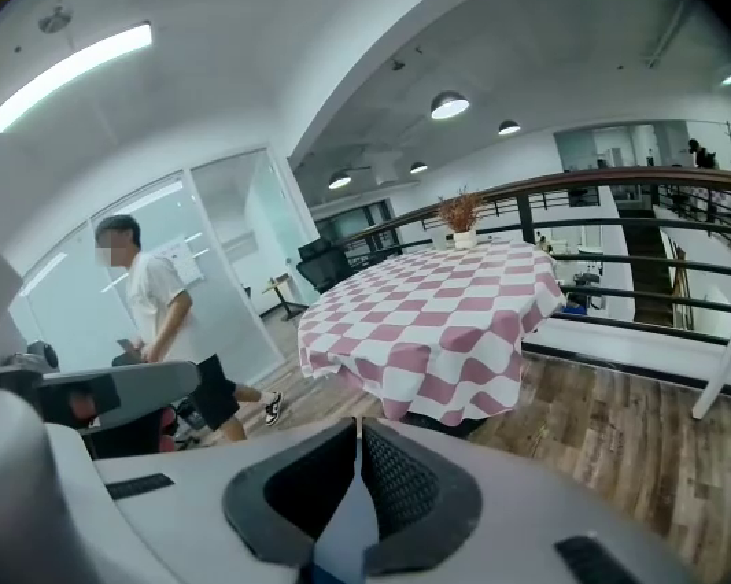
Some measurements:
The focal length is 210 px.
* **camera distance difference pixel x=438, y=176 vs pixel x=461, y=257:** 5.18 m
* **Euclidean distance pixel x=482, y=184 to pixel x=504, y=380:** 6.63 m
* **camera range to pixel x=309, y=405:** 1.39 m
* **depth of pixel x=425, y=187:** 6.45 m
* **deeper of pixel x=504, y=380 and pixel x=445, y=266:** Pixel x=445, y=266
* **pixel x=482, y=184 distance from viewpoint:** 5.26 m
